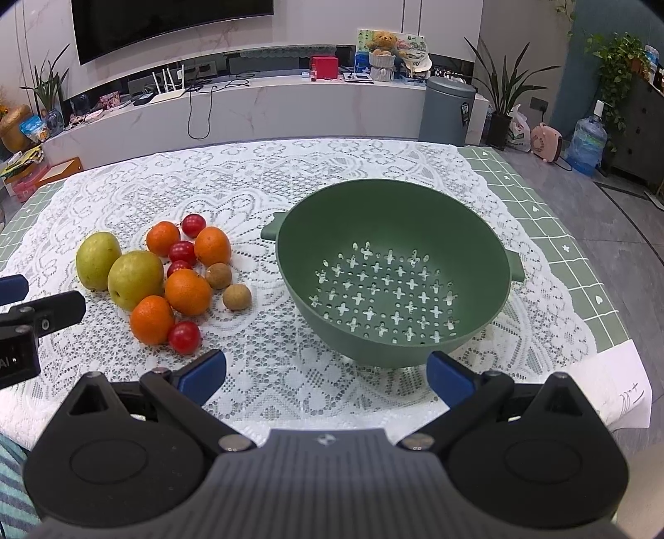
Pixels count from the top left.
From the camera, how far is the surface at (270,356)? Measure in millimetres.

I'd say 266 mm.

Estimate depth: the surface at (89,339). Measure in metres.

Maybe 0.264 m.

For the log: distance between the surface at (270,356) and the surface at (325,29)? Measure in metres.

Roughly 1.768 m in a straight line.

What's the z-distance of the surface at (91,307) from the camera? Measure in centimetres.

Somewhere near 29.2 cm.

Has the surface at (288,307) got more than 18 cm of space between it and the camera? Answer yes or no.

Yes

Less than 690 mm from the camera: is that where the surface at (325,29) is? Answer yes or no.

No

